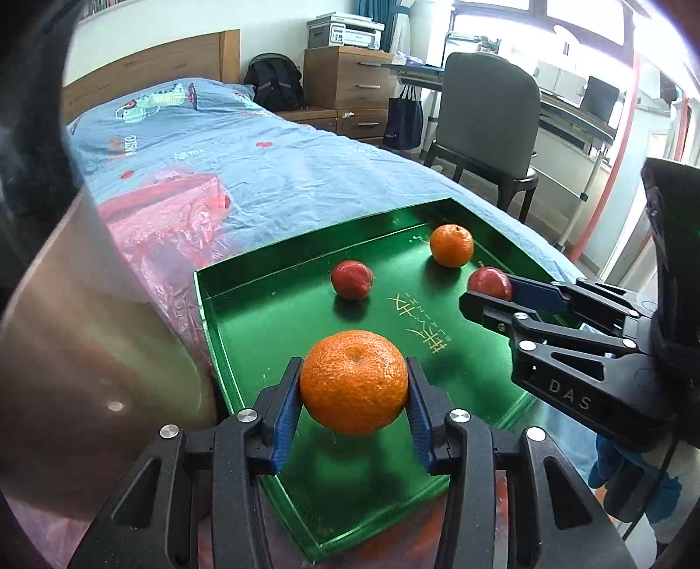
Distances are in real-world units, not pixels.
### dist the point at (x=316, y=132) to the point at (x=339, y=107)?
about 91.9 centimetres

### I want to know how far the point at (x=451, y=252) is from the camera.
about 24.0 centimetres

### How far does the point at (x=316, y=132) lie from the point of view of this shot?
about 64.7 centimetres

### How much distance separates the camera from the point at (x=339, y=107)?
about 129.7 centimetres

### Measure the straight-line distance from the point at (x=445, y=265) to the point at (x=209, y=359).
about 22.5 centimetres

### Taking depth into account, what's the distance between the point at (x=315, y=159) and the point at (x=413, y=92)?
about 132.1 centimetres

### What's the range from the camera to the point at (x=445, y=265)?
about 25.2 centimetres

